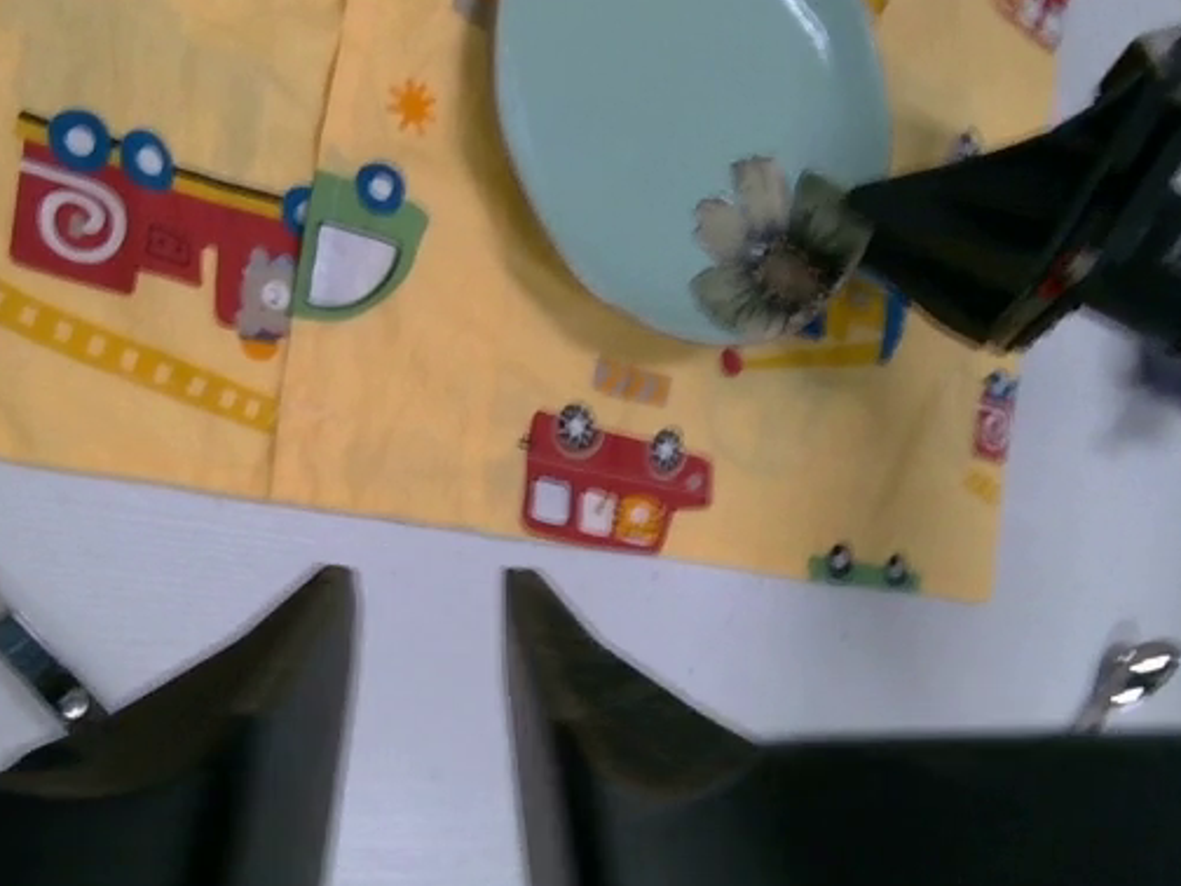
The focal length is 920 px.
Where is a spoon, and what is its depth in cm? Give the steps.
Position in the image: (1132, 671)
Edge pixels: (1104, 655), (1136, 701)
Span in the image = √((1136 - 1104)² + (701 - 655)²) = 56 px
Actual span ≈ 3.8 cm
Depth = focal length × actual span / span in the image = 920 × 3.8 / 56 = 62.4 cm
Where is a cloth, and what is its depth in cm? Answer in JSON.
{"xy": [188, 226], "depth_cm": 29.1}
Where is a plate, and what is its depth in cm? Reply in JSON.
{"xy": [690, 62], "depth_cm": 38.6}
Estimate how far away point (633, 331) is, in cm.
38.3
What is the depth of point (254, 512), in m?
0.307
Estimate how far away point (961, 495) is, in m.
0.505
